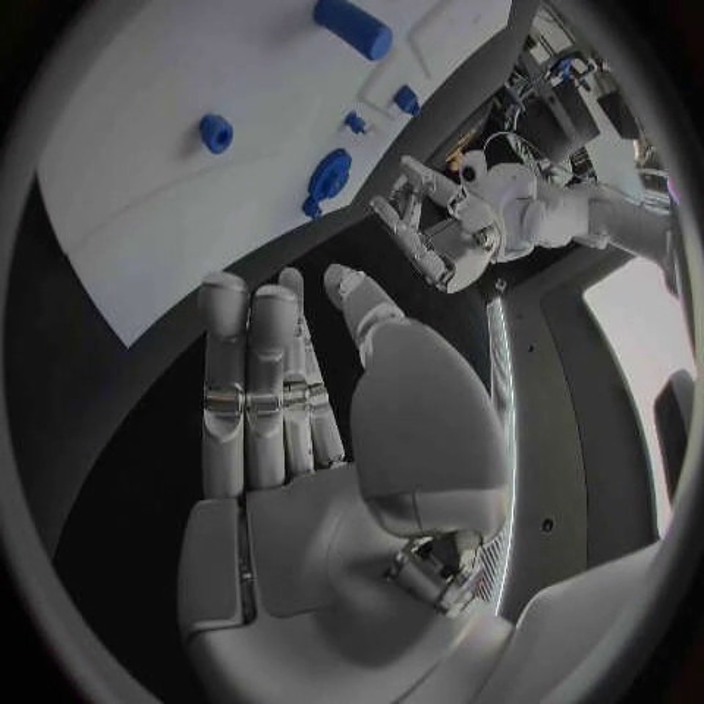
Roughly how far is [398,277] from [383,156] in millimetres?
1016

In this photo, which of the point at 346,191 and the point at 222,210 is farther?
the point at 346,191

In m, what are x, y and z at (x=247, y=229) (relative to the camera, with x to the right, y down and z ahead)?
(-0.096, -0.094, 0.164)

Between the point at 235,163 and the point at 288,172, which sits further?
the point at 288,172

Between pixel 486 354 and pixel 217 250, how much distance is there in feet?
8.86

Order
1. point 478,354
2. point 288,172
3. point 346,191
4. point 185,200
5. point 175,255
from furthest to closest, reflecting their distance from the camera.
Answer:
point 478,354
point 346,191
point 288,172
point 175,255
point 185,200

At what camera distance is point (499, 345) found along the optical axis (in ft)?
7.23

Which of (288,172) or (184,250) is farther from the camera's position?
(288,172)

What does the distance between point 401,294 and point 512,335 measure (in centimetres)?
203.0

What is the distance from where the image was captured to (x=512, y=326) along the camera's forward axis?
213.2cm

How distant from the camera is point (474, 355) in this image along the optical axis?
1.78 m

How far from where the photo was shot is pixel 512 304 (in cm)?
228.5

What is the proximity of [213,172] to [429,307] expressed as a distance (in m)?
1.53

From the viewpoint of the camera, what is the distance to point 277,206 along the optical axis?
0.579 ft

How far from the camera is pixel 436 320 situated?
1.43m

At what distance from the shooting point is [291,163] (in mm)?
140

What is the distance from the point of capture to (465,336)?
69.26 inches

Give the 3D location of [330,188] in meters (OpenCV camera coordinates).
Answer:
(-0.017, -0.148, 0.196)

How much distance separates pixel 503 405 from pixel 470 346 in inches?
25.98

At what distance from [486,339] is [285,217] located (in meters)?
2.84

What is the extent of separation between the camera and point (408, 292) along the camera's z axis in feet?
4.27

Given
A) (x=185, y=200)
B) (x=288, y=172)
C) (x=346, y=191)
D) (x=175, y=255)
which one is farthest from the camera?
(x=346, y=191)

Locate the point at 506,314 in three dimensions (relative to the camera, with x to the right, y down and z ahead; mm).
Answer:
(2396, -431, 2343)
